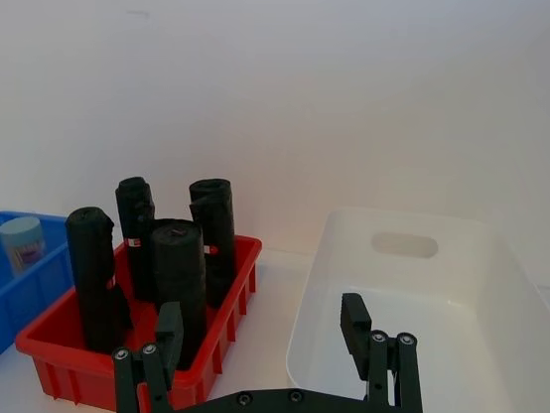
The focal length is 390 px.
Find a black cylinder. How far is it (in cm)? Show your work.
Location: (105, 314)
Edges: (74, 284), (114, 277)
Span in the image = √((114 - 74)² + (284 - 277)²) = 41 px
Real span ≈ 3.8 cm
Distance from the camera = focal length · real span / span in the image = 390 · 3.8 / 41 = 36.1 cm
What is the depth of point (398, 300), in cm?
49.8
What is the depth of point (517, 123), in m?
0.460
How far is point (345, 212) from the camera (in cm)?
49.5
